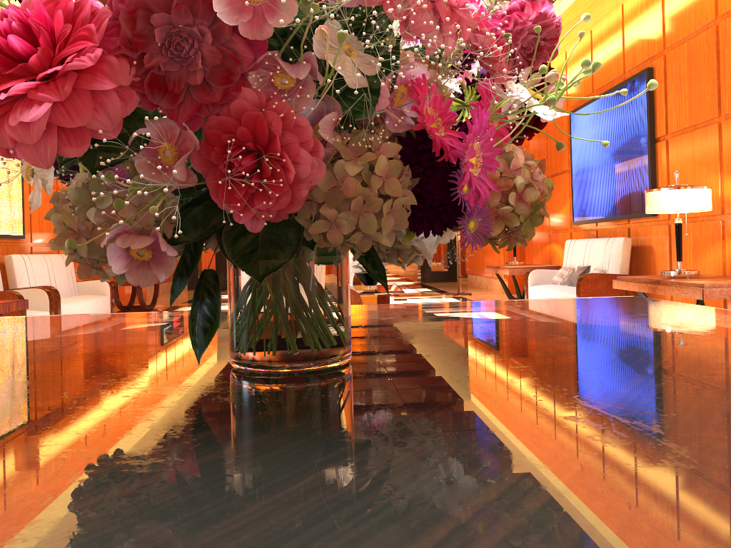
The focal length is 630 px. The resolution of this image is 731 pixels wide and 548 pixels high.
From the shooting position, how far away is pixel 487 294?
38.4ft

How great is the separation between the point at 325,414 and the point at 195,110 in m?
0.26

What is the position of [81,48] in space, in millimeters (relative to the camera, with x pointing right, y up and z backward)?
(-221, 155, -492)

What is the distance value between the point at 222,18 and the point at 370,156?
159 millimetres

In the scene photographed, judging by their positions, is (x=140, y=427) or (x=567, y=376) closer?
(x=140, y=427)

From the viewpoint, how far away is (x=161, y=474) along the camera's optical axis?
1.24ft

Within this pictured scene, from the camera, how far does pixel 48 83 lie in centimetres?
47

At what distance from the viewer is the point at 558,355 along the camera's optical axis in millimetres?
744

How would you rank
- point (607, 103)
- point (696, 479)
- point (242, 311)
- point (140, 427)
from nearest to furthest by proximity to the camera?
point (696, 479) < point (140, 427) < point (242, 311) < point (607, 103)

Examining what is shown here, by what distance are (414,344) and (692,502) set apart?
1.83 feet

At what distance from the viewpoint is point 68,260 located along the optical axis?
23.1 inches

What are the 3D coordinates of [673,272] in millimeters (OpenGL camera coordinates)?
(2267, -173, -4655)

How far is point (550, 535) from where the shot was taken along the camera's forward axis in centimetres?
28

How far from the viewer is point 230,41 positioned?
493 mm

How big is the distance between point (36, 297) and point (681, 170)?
6294 millimetres

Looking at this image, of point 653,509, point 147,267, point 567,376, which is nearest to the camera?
point 653,509

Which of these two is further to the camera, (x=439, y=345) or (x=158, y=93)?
(x=439, y=345)

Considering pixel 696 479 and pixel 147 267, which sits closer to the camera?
pixel 696 479

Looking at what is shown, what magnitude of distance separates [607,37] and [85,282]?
7.18 m

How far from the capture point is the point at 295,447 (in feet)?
1.39

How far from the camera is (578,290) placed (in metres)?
6.25

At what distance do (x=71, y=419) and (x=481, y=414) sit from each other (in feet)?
1.08

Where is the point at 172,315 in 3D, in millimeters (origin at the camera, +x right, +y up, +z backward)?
(-420, -146, -1375)
